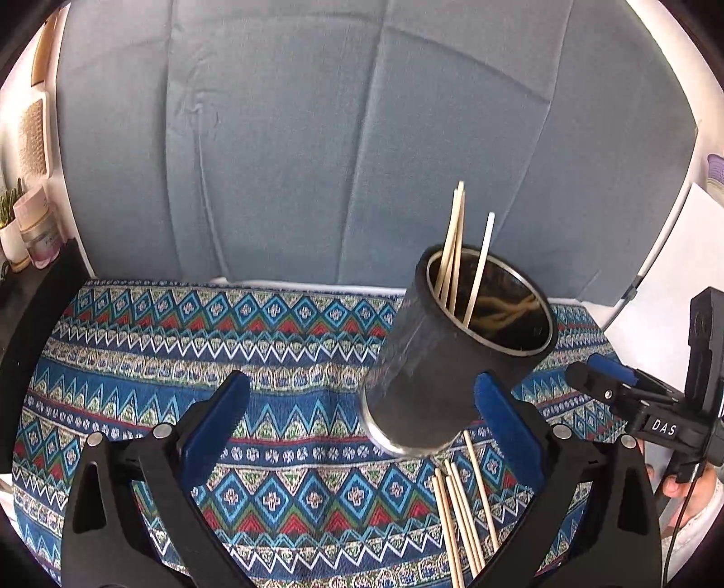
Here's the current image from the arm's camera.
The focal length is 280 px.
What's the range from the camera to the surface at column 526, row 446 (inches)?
About 2.5 in
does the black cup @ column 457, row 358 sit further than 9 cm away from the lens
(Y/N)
Y
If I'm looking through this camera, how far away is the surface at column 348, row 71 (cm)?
About 18.8 cm
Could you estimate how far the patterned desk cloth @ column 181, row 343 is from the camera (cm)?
About 25.8 cm
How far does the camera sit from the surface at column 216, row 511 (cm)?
About 15.2 cm
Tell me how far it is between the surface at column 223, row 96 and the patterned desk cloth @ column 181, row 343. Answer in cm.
About 25.9 cm
